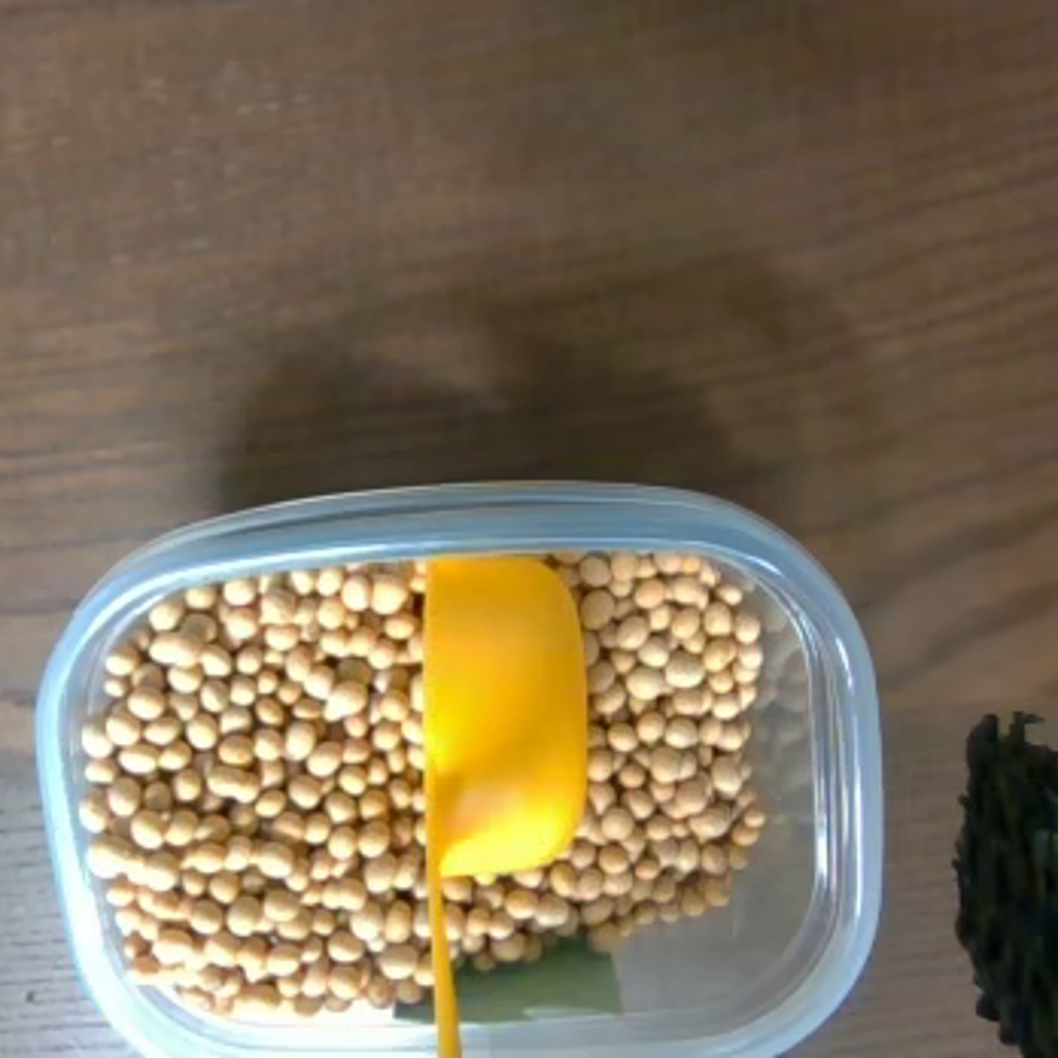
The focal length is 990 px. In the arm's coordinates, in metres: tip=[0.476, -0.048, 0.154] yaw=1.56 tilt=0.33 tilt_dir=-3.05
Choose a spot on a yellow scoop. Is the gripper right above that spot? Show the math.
Yellow scoop: at (500, 709)
Going straight down, the gripper lands at: (452, 631)
Offset right in the image ≈ 0.010 m
Offset up in the image ≈ -0.016 m
Image right, in the arm's axes = (cos(yaw), sin(yaw)) = (cos(1.56), sin(1.56)) = (0.011, 1.000)
Image up, in the arm's axes = (-sin(yaw), cos(yaw)) = (-1.000, 0.011)
Move = offset right × image right + offset up × image up = 0.010 × (0.011, 1.000) + (-0.016) × (-1.000, 0.011) = (0.016, 0.010) m
New position = tip + move = (0.476, -0.048) + (0.016, 0.010) = (0.492, -0.038) m
Distance to move = √(0.016² + 0.010²) = 0.019 m
Lined up (within 0.02 m)? 0.019 < 0.02, so yes
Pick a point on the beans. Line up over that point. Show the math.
Beans: at (259, 785)
Going straight down, the gripper lands at: (452, 631)
Offset right in the image ≈ -0.039 m
Offset up in the image ≈ -0.033 m
Image right, in the arm's axes = (cos(yaw), sin(yaw)) = (cos(1.56), sin(1.56)) = (0.011, 1.000)
Image up, in the arm's axes = (-sin(yaw), cos(yaw)) = (-1.000, 0.011)
Move = offset right × image right + offset up × image up = -0.039 × (0.011, 1.000) + (-0.033) × (-1.000, 0.011) = (0.033, -0.039) m
New position = tip + move = (0.476, -0.048) + (0.033, -0.039) = (0.509, -0.087) m
Distance to move = √(0.033² + (-0.039)²) = 0.051 m
Lined up to begin with (within 0.02 m)? 0.051 ≥ 0.02, so no
